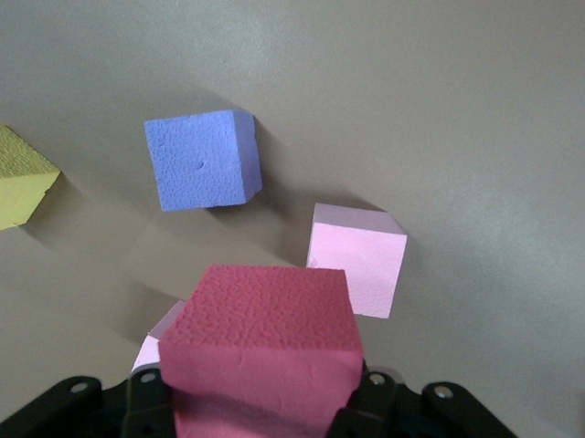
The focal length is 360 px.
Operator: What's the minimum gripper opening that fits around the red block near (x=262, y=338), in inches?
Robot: 2.3
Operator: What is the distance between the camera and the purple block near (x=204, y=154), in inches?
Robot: 8.8
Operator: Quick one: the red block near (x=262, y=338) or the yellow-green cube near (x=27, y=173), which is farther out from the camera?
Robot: yellow-green cube
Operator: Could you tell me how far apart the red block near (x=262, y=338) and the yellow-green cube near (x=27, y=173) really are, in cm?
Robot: 26.4
